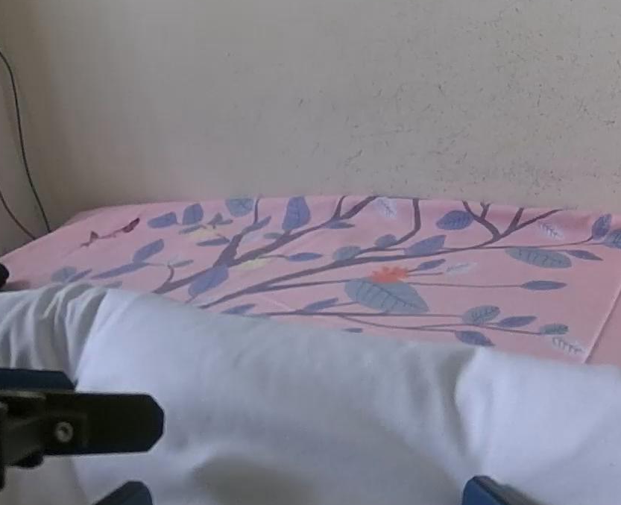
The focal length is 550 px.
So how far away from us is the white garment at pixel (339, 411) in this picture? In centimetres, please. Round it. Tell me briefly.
The white garment at pixel (339, 411) sits about 18 cm away.
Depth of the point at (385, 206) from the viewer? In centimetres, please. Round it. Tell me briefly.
About 48 cm from the camera.
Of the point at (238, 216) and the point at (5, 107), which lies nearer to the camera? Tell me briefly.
Going with the point at (238, 216).
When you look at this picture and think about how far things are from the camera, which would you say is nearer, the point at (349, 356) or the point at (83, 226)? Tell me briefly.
Going with the point at (349, 356).
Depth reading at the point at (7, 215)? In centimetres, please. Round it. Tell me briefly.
Roughly 75 cm.
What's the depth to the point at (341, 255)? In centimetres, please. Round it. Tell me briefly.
The depth is 42 cm.
